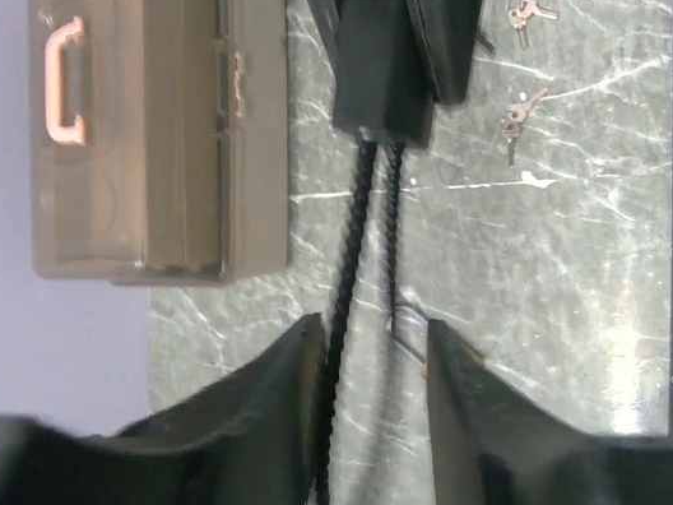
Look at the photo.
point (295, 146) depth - 693 mm
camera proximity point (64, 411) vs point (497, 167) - point (497, 167)
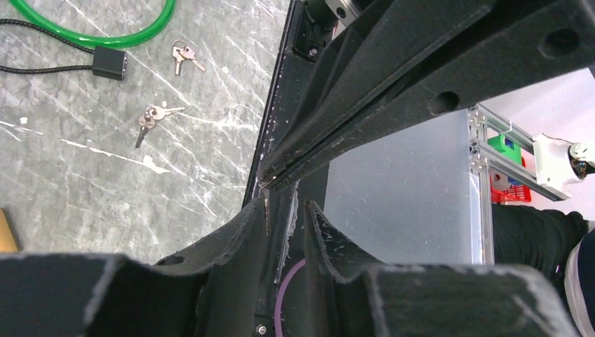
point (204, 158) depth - 403 mm
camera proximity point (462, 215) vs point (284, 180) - point (284, 180)
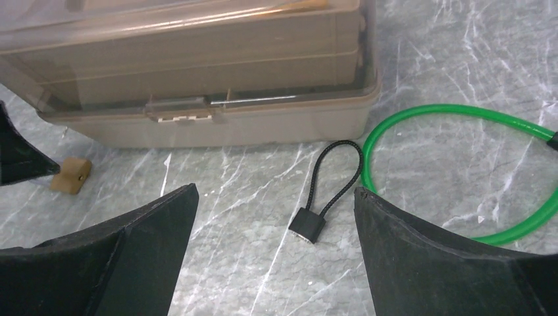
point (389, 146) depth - 373 mm
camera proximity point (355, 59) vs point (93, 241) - point (93, 241)
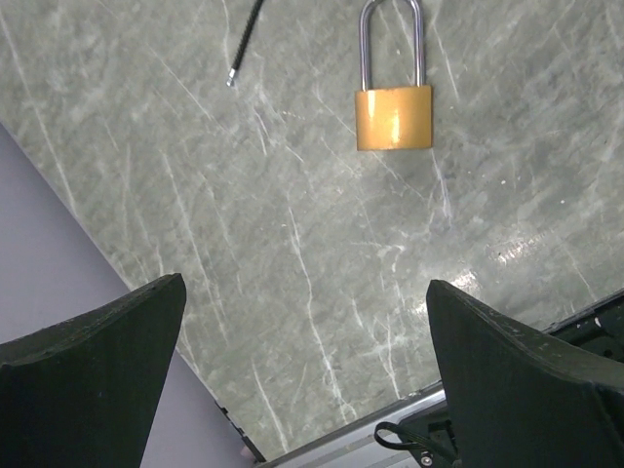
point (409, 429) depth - 383 mm
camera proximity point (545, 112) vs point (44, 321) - point (545, 112)
